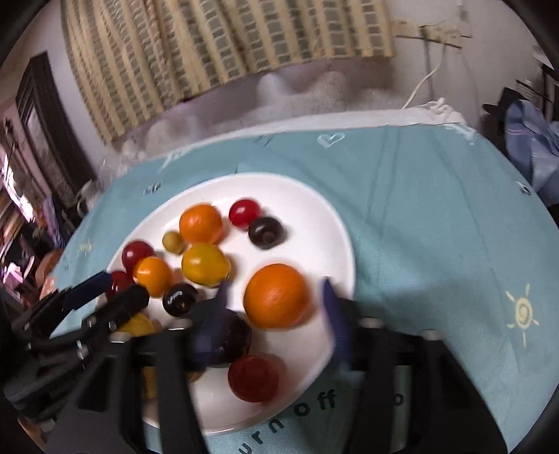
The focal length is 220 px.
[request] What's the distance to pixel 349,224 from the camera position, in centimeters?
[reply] Around 18.0 centimeters
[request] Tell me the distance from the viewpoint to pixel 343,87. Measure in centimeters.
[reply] Around 69.7 centimeters
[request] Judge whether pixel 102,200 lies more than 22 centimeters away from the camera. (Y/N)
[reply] Y
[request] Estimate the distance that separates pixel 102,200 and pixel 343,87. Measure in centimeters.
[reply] Around 92.1 centimeters
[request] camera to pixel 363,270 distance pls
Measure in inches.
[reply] Around 5.9 inches
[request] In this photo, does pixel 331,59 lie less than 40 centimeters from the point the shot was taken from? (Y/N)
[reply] N
